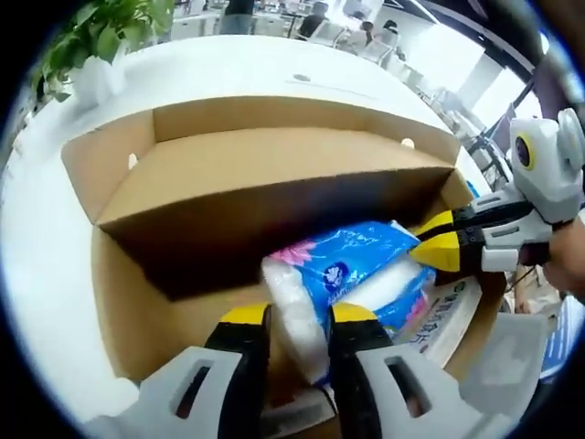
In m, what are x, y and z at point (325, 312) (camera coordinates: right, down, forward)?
(0.015, 0.056, 0.103)

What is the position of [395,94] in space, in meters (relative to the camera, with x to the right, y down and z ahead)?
(0.331, -0.426, 0.509)

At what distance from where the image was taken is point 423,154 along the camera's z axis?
0.604ft

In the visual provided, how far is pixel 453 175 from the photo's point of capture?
160 millimetres

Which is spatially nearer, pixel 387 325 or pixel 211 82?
pixel 387 325

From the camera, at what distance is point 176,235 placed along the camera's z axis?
7.8 centimetres

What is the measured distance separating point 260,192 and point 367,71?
2.698 feet

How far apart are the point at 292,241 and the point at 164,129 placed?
17.6cm

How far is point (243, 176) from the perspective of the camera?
0.08 metres

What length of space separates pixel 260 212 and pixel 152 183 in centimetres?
6.0

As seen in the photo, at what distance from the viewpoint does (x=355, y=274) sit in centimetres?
11.6

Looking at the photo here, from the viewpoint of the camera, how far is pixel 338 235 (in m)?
0.14

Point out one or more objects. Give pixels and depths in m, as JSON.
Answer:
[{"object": "white tabletop", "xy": [238, 69], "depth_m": 0.312}, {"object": "blue-and-white plastic tissue pack", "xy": [352, 271], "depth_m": 0.117}]

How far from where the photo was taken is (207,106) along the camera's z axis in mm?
160

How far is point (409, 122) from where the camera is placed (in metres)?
0.20

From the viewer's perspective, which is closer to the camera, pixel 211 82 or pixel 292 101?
pixel 292 101

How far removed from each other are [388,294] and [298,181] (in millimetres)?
101
